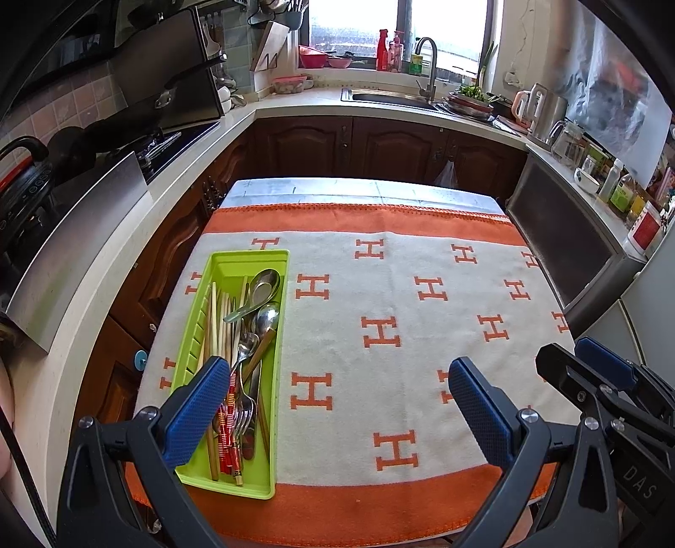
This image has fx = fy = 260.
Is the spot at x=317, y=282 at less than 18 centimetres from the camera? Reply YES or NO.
NO.
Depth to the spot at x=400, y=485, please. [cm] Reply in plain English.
In this image, the depth of the spot at x=400, y=485 is roughly 20.3 centimetres.
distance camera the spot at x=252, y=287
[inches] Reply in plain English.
The spot at x=252, y=287 appears at a camera distance of 13.6 inches.
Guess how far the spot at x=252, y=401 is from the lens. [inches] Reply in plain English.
The spot at x=252, y=401 is at a depth of 9.9 inches.
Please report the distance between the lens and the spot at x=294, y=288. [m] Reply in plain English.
The spot at x=294, y=288 sits 0.363 metres from the camera.
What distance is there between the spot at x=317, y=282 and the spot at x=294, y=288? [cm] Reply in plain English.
Between the spot at x=317, y=282 and the spot at x=294, y=288, the distance is 3.3 centimetres.
